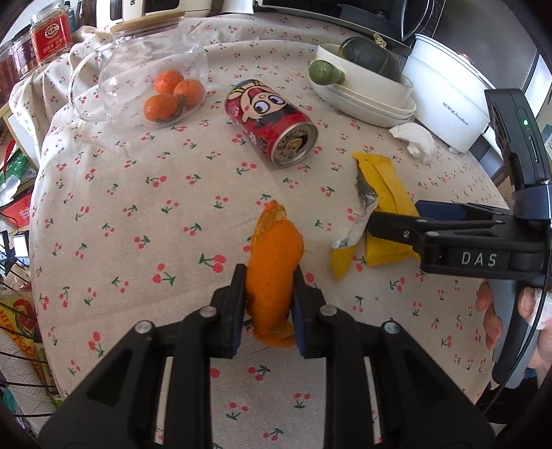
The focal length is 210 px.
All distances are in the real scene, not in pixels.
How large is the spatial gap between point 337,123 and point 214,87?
0.568 feet

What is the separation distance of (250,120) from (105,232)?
148 mm

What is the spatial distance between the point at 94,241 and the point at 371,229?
0.688 ft

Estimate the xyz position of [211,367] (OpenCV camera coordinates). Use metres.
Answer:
(-0.037, 0.085, 0.101)

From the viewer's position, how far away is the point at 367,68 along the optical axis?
20.6cm

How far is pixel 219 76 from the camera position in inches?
10.17

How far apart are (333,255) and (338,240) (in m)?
0.017

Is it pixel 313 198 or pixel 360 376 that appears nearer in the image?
pixel 360 376

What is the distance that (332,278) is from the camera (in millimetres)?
142

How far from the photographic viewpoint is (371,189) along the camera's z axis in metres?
0.167

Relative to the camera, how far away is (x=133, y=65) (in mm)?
195

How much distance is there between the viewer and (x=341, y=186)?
0.605ft

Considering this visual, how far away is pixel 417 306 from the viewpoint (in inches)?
5.51

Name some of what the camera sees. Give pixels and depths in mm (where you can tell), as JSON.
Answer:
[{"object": "tipped glass jar", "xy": [152, 79]}, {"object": "curled orange peel", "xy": [273, 256], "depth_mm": 101}, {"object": "cherry-print tablecloth", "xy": [138, 207], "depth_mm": 140}]

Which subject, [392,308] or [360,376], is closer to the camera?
[360,376]

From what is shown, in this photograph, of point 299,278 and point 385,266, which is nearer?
point 299,278

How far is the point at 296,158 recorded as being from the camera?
0.185 meters

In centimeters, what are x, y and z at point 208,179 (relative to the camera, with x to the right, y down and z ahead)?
(-5.5, -3.6, 16.4)
